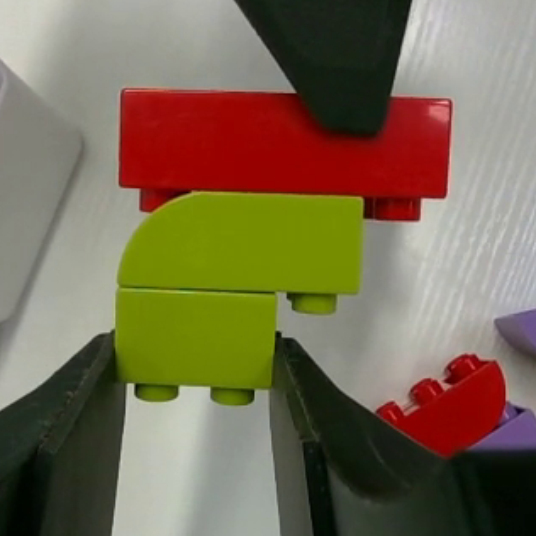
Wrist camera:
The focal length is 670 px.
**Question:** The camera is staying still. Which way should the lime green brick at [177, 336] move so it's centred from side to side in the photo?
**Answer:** right

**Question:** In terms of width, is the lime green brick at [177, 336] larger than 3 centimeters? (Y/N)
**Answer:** N

